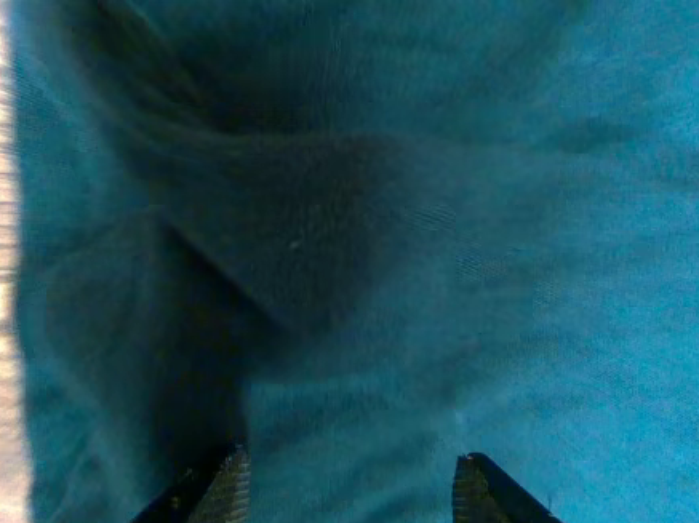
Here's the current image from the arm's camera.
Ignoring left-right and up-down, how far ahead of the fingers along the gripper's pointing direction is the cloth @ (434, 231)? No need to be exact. 1 in.
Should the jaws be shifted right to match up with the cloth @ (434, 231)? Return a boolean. True
